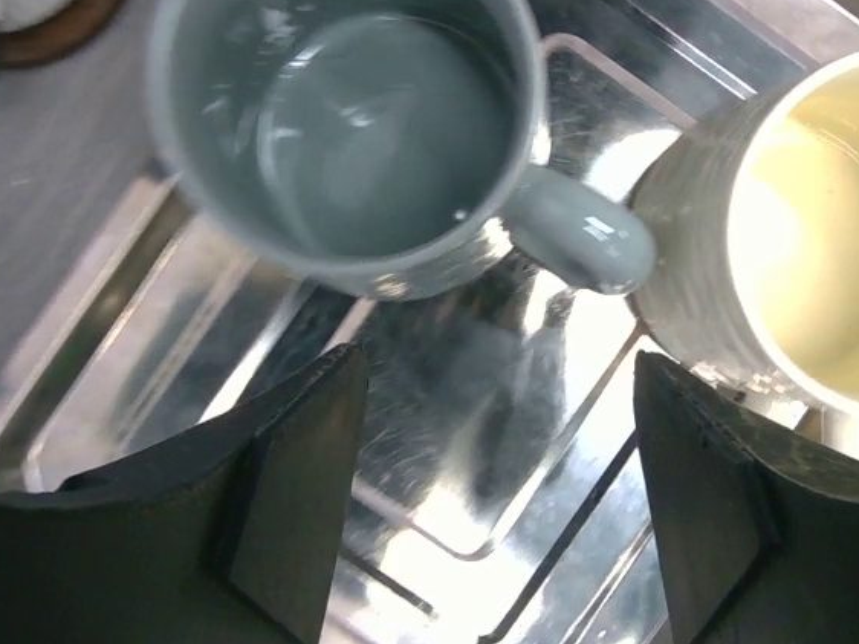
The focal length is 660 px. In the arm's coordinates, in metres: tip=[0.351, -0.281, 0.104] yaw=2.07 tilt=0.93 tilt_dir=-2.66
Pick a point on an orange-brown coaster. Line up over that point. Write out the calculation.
Orange-brown coaster: pixel (29, 46)
Spot straight below the gripper: (498, 347)
Error right in the picture ≈ -0.160 m
Error up in the picture ≈ 0.104 m
Picture right, in the arm's axes = (cos(yaw), sin(yaw)) = (cos(2.07), sin(2.07)) = (-0.479, 0.878)
Picture up, in the arm's axes = (-sin(yaw), cos(yaw)) = (-0.878, -0.479)
Move = error right × picture right + error up × picture up = -0.160 × (-0.479, 0.878) + 0.104 × (-0.878, -0.479) = (-0.015, -0.190) m
Goal = tip + move = (0.351, -0.281) + (-0.015, -0.190) = (0.336, -0.471) m
Distance to move = √((-0.015)² + (-0.190)²) = 0.191 m
Lined up to begin with (within 0.02 m)? 0.191 ≥ 0.02, so no
